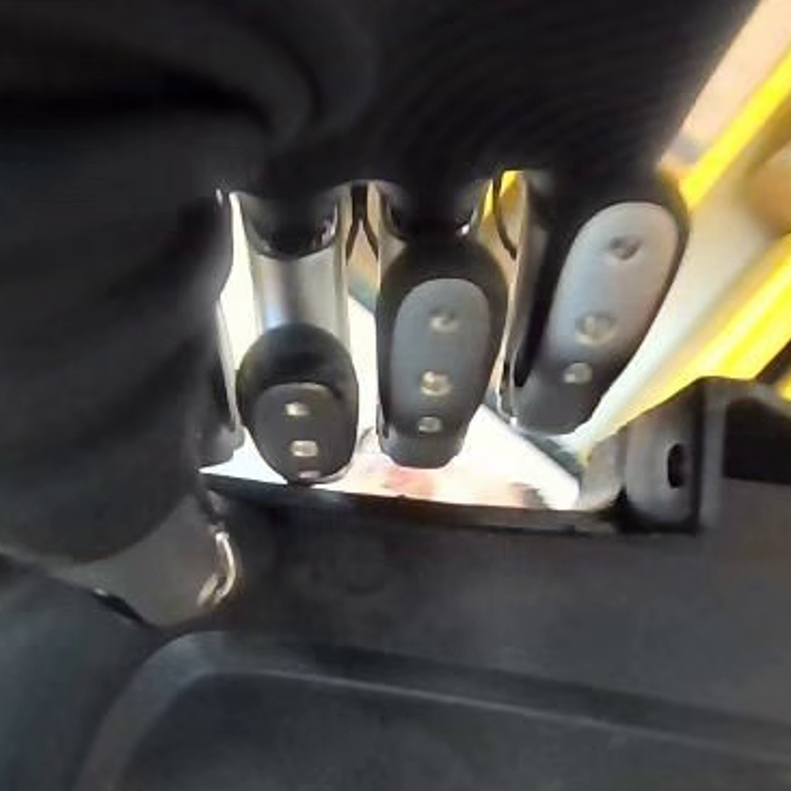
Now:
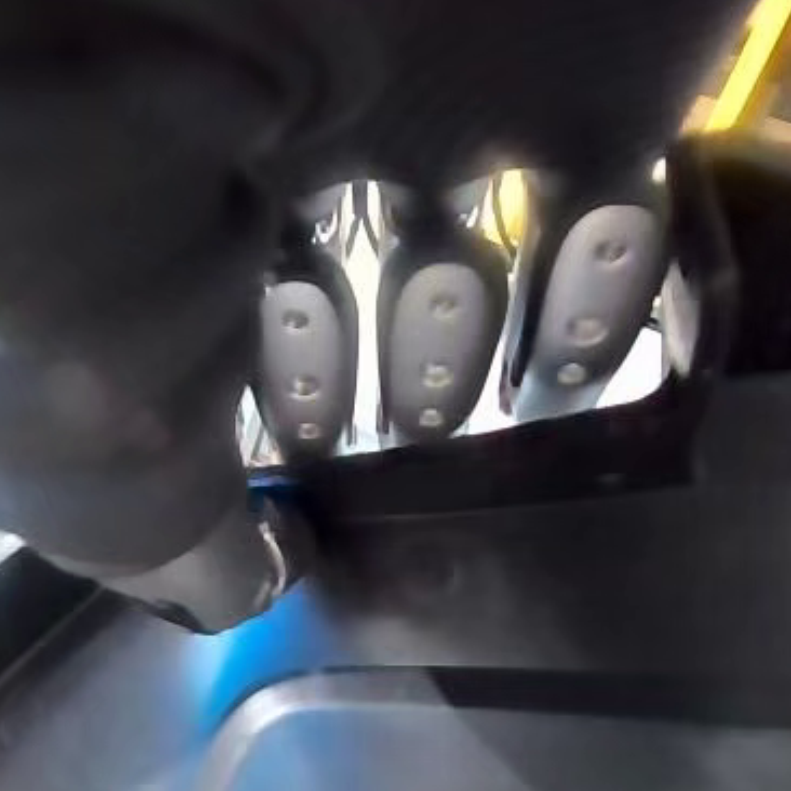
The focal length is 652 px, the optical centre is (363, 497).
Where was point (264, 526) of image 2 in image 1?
on the gripper
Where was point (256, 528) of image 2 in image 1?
on the gripper
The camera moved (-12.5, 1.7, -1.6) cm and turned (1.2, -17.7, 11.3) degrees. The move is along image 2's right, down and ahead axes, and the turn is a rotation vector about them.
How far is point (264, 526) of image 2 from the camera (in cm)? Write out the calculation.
Match in image 1: it moves with the camera, so can't triangulate
Estimated depth ≈ 8.5 cm
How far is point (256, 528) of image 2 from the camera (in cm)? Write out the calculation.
Match in image 1: it moves with the camera, so can't triangulate
Estimated depth ≈ 8.1 cm
